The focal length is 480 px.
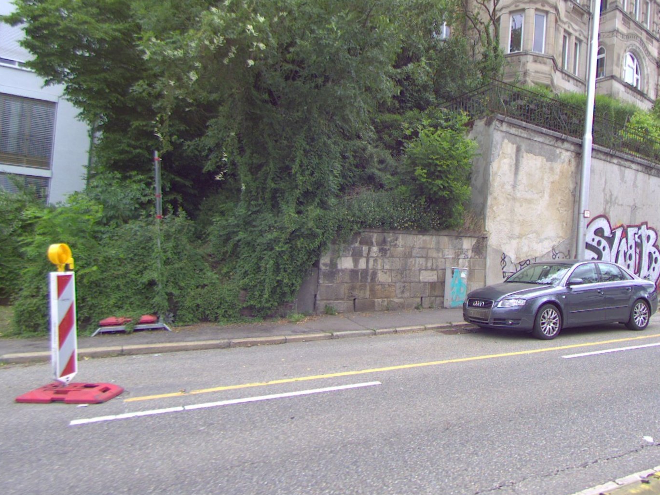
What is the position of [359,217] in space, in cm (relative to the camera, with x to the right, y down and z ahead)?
(65, -64, 1051)

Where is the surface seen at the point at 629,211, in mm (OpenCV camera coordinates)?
(10007, -1170, 15207)

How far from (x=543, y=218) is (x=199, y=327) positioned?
32.1ft

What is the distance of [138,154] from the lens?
14.6m

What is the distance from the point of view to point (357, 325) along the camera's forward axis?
9045 mm

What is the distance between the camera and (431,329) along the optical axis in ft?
29.9

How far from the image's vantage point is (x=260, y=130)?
11655 mm

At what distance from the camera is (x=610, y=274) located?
31.6ft

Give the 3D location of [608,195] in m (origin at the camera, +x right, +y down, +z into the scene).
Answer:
(8.88, -1.61, 14.57)

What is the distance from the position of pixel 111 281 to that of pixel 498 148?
31.3 ft

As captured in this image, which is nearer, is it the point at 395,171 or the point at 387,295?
the point at 387,295

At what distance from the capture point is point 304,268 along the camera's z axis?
33.1 feet

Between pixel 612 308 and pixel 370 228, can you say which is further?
pixel 370 228

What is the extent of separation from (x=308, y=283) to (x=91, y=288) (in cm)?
401

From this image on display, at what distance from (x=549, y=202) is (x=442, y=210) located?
4.02 m

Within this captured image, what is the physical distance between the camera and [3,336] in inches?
309

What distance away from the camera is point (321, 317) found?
9805 millimetres

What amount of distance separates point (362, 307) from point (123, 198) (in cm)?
636

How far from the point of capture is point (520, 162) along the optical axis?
12.7 metres

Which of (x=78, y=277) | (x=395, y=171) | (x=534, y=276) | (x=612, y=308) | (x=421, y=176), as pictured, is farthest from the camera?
(x=395, y=171)

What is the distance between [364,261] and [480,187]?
13.0 feet

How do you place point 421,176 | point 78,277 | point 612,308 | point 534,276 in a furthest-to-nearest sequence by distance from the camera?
point 421,176 → point 534,276 → point 612,308 → point 78,277

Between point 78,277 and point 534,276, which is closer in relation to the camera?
point 78,277
